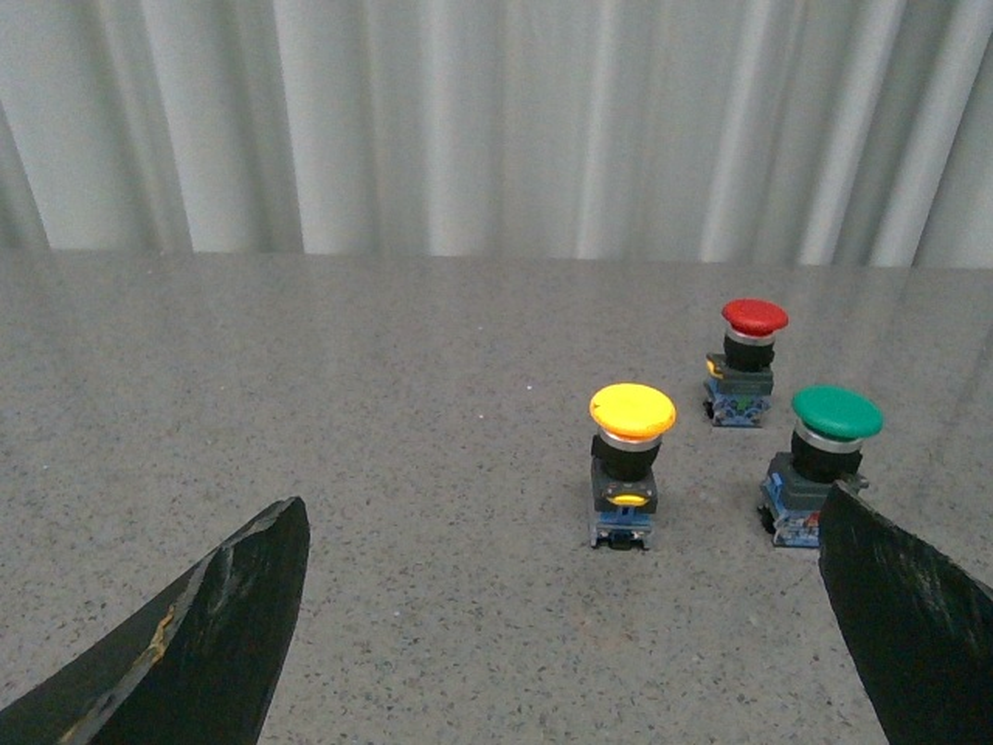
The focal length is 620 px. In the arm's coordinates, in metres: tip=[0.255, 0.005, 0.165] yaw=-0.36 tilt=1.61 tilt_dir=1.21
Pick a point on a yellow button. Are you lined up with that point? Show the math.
Yellow button: pixel (633, 413)
Spot straight below the gripper: below the image
Error right in the image ~ 0.052 m
Error up in the image ~ 0.154 m
Image right, in the arm's axes = (cos(yaw), sin(yaw)) = (cos(-0.36), sin(-0.36)) = (0.936, -0.352)
Image up, in the arm's axes = (-sin(yaw), cos(yaw)) = (0.352, 0.936)
Move = error right * image right + error up * image up = 0.052 * (0.936, -0.352) + 0.154 * (0.352, 0.936) = (0.103, 0.126) m
Target = tip + move = (0.255, 0.005) + (0.103, 0.126) = (0.358, 0.131) m
Length of the move = sqrt(0.103**2 + 0.126**2) = 0.163 m
Lined up (within 0.02 m)? 0.163 >= 0.02, so no
